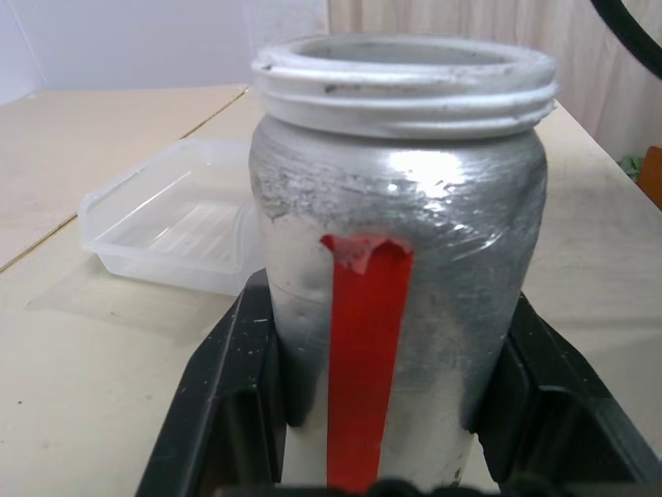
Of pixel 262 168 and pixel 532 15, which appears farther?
pixel 532 15

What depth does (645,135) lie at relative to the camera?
0.928m

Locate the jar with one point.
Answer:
(398, 249)

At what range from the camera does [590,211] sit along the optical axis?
0.266 m

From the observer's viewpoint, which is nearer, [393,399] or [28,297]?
[393,399]

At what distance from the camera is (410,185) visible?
0.053 metres

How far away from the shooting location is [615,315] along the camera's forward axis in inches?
7.44

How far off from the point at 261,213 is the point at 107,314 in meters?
0.184

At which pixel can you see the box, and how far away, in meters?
[181, 223], 0.275 meters

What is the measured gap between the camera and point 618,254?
0.744 feet

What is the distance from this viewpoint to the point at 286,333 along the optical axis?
0.067m

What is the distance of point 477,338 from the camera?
0.198 feet

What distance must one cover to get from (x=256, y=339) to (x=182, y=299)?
0.160 meters

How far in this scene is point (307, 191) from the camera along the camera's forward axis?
0.056m

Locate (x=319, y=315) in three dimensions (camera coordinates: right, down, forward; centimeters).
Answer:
(-0.2, 1.0, 6.1)

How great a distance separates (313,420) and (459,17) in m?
1.022

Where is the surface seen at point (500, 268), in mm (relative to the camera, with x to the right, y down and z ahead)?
(24, 3, 58)

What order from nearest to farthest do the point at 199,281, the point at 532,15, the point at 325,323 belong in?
1. the point at 325,323
2. the point at 199,281
3. the point at 532,15
